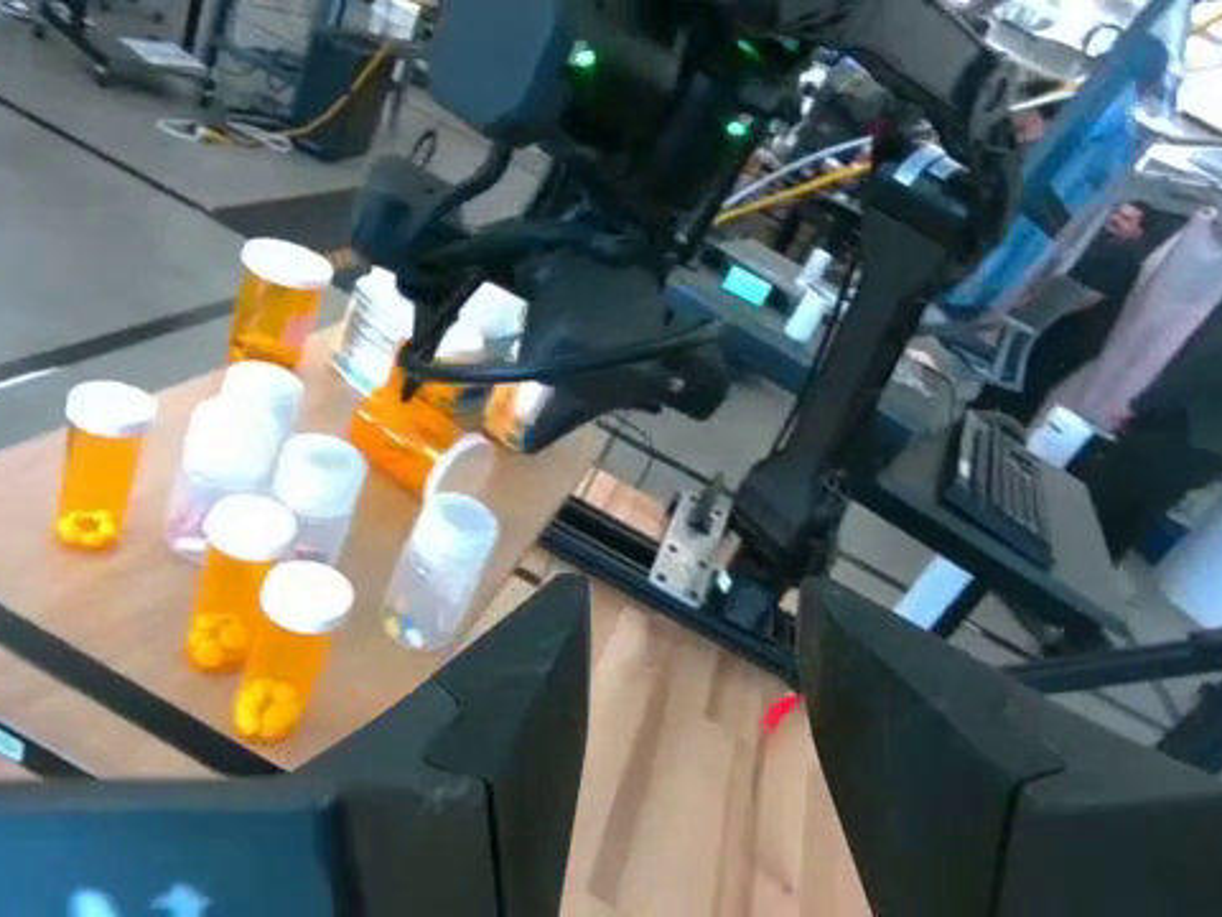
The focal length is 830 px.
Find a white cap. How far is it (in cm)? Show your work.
Position in the image: (306, 594)
Endpoints: (260, 597), (352, 597)
Span in the image = 352 - 260 = 92 px
Real span ~ 2.7 cm
Distance = focal length * real span / span in the image = 830 * 2.7 / 92 = 24.4 cm
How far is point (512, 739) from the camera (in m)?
0.064
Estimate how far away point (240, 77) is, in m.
3.882
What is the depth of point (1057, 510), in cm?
114.3
